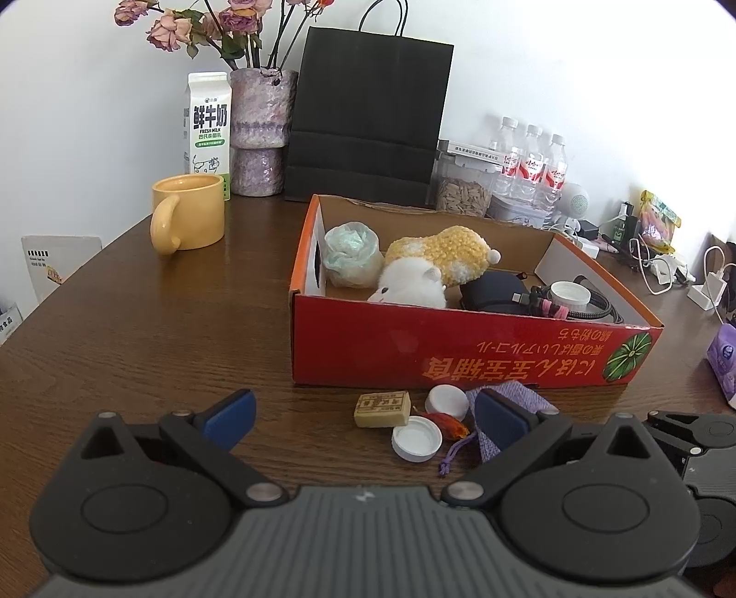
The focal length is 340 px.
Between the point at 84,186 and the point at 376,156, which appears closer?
the point at 376,156

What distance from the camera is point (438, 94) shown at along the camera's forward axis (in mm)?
489

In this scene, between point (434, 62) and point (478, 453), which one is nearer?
point (478, 453)

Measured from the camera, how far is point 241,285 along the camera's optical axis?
325 mm

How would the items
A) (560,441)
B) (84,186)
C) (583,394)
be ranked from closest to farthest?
(560,441), (583,394), (84,186)

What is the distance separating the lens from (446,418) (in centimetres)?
20.3

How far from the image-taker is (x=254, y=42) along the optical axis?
0.417 m

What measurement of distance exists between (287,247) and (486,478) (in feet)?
1.278

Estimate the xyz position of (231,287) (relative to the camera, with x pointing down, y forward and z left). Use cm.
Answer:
(-2.0, 32.0, 13.2)

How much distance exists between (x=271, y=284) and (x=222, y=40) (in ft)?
1.514

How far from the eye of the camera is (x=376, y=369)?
0.219m

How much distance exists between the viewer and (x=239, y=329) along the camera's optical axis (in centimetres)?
26.9

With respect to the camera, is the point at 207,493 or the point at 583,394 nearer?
the point at 207,493

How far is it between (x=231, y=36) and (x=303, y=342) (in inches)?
22.04

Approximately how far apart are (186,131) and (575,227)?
0.823m

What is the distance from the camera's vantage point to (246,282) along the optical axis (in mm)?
331

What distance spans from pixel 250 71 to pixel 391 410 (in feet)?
1.826

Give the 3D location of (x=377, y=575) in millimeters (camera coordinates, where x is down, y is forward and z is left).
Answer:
(39, 39, -2)

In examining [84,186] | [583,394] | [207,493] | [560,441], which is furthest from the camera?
[84,186]

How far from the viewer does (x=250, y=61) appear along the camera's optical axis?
45.2 cm

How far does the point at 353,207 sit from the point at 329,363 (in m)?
0.226

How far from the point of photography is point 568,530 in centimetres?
4.2

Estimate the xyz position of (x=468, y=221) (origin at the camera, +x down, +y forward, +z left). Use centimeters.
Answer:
(-10.6, 40.1, -12.7)
